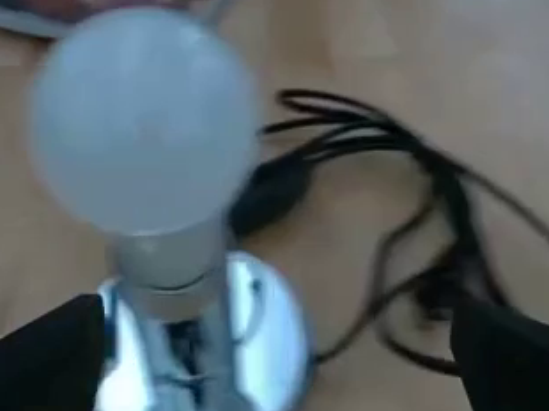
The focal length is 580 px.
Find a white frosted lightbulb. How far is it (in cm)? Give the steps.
Position in the image: (144, 108)
Edges: (27, 122), (259, 122)
Apparent size = 259 − 27 = 232 px
True size ≈ 5.8 cm
Depth = focal length × true size / apparent size = 580 × 5.8 / 232 = 14.5 cm
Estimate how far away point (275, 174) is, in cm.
29.5
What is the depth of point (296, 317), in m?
0.249
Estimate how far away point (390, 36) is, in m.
0.402
